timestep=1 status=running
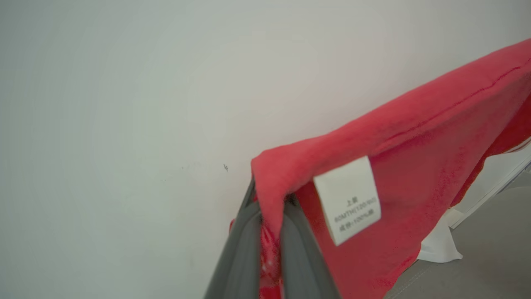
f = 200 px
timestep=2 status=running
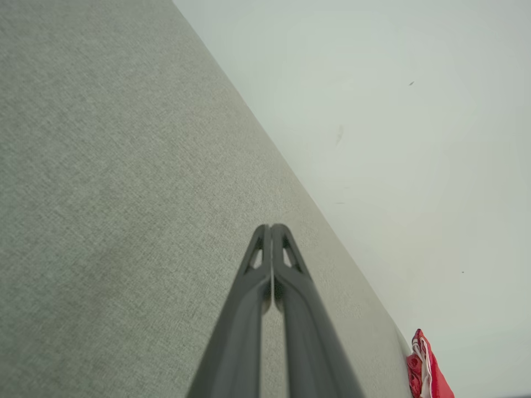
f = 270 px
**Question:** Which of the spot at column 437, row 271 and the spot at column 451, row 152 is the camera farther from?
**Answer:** the spot at column 437, row 271

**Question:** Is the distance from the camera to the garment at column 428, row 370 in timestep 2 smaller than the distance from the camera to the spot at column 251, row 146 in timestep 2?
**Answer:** nope

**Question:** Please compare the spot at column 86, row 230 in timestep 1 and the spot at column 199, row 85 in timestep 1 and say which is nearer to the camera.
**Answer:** the spot at column 86, row 230 in timestep 1

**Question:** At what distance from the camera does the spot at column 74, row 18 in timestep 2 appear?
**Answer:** 17.6 centimetres

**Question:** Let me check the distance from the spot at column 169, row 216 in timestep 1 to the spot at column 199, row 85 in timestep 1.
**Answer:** 21.0 centimetres

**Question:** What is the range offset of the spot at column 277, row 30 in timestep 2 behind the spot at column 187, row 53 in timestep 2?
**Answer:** 20.3 centimetres

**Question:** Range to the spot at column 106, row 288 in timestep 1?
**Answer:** 22.5 centimetres

